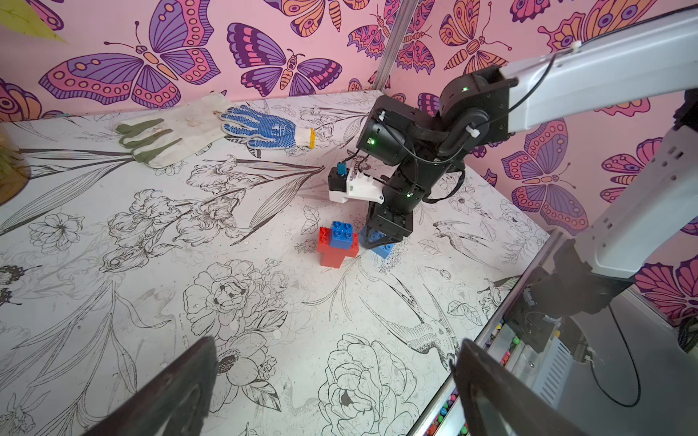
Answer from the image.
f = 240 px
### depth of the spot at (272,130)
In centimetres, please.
59.2

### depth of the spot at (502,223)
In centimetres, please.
62.0

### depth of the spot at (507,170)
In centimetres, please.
71.8

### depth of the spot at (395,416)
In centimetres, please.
30.8

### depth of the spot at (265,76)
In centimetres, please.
67.6

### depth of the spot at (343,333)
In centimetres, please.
35.2

